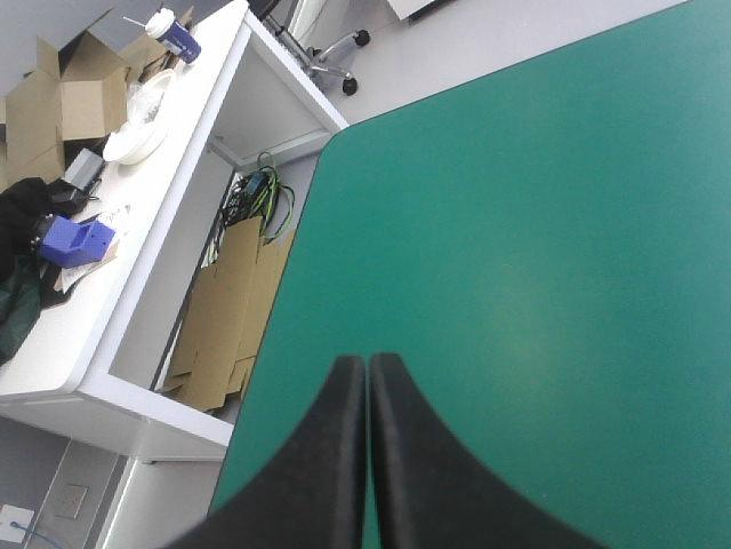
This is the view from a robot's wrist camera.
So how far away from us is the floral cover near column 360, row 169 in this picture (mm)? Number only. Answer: floral cover not visible
